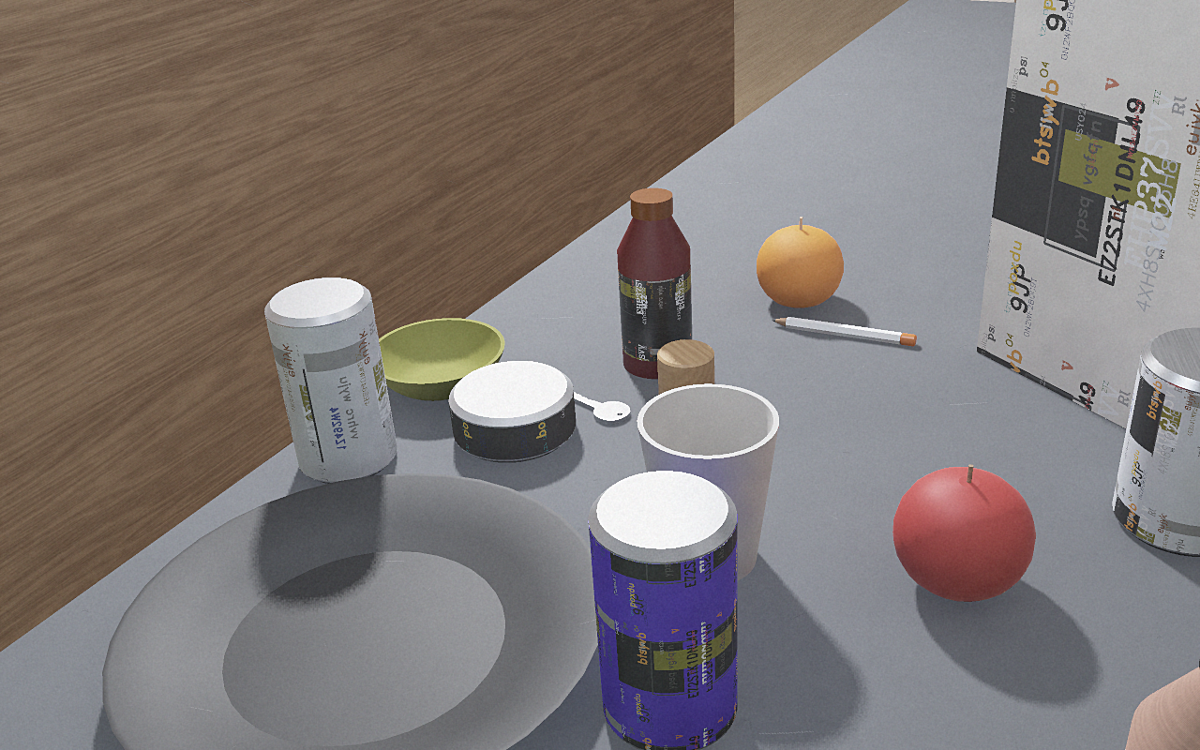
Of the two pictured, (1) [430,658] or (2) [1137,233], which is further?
(2) [1137,233]

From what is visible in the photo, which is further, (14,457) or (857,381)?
(14,457)

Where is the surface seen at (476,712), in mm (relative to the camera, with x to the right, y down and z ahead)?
(-60, 165, 570)

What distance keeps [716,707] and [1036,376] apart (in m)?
0.409

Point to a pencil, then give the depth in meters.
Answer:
(847, 331), 0.895 meters

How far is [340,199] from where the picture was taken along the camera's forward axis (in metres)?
1.281

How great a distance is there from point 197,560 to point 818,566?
35.6cm

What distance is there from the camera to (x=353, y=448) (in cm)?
75.0

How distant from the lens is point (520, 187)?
158.9 centimetres

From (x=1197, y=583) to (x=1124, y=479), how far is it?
6.7cm

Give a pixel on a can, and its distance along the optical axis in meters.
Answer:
(513, 412), 0.764 meters

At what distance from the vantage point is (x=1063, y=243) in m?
0.766

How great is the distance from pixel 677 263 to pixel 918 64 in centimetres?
88.5

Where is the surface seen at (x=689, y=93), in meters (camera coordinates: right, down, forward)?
(0.152, -0.479, 1.984)

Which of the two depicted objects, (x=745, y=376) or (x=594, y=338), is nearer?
(x=745, y=376)

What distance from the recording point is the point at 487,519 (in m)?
0.697

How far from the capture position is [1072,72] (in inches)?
28.40

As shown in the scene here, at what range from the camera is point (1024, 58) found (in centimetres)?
75.0

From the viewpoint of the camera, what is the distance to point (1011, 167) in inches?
30.95
